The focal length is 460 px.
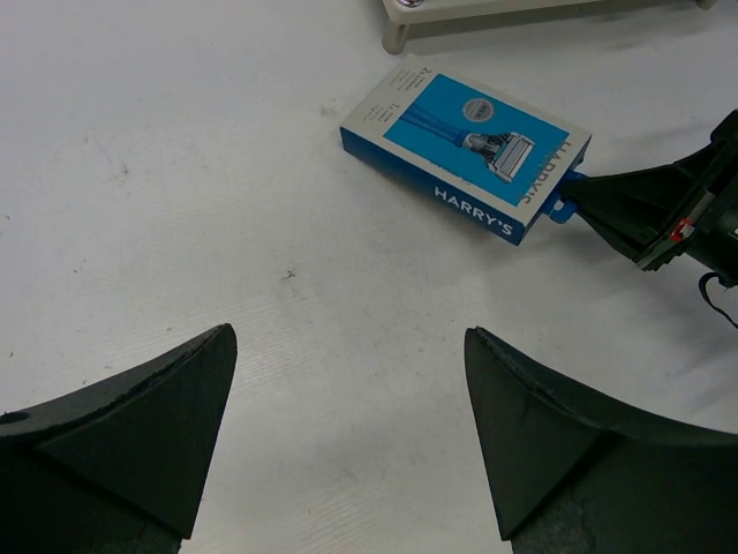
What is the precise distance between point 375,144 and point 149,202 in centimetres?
20.1

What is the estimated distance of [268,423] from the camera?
0.359 metres

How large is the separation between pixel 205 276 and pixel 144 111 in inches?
6.52

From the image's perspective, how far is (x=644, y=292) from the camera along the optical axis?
1.517 ft

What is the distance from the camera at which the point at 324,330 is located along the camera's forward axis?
0.387 meters

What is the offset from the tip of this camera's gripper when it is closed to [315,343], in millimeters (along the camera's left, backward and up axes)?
(38, -234, -34)

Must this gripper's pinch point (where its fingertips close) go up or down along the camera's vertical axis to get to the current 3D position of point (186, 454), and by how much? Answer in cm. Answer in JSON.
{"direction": "down", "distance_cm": 2.4}

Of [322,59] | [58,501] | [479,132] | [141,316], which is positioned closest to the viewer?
[58,501]

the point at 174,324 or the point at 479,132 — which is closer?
the point at 174,324

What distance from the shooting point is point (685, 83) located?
1.822 feet

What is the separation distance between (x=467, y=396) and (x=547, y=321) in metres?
0.110

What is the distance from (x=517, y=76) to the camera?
505 mm

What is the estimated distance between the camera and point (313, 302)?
1.285ft

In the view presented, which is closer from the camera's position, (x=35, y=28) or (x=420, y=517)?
(x=420, y=517)

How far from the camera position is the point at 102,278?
36.3cm

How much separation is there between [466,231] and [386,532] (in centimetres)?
27.3

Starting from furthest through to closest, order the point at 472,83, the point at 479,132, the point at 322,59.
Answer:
1. the point at 322,59
2. the point at 472,83
3. the point at 479,132

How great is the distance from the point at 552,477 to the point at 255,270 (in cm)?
33.7

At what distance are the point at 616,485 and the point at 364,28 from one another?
515 millimetres

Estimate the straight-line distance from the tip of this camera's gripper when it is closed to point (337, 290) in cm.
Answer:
25.0

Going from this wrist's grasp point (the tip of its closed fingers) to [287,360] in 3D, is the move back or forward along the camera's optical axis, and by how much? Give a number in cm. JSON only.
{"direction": "forward", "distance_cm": 22.5}

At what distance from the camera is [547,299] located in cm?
43.8

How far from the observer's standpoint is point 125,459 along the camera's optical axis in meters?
0.081

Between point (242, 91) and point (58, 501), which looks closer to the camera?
point (58, 501)

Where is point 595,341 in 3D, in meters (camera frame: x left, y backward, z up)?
(-0.222, -0.436, -0.057)

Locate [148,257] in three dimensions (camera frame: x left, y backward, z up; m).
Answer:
(0.181, -0.374, 0.020)

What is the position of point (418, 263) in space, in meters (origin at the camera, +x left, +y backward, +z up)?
(-0.047, -0.421, 0.017)
